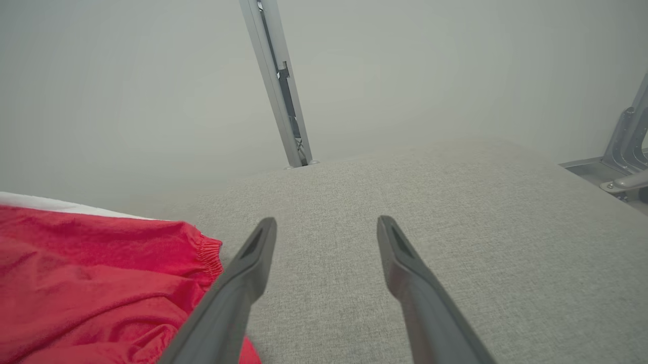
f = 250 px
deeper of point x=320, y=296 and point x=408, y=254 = Point x=320, y=296
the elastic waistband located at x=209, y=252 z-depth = 8.9 inches
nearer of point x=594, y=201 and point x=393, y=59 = Point x=594, y=201
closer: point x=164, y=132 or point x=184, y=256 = Point x=184, y=256
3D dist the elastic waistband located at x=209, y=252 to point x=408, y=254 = 7.7 inches
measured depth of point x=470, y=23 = 21.8 inches
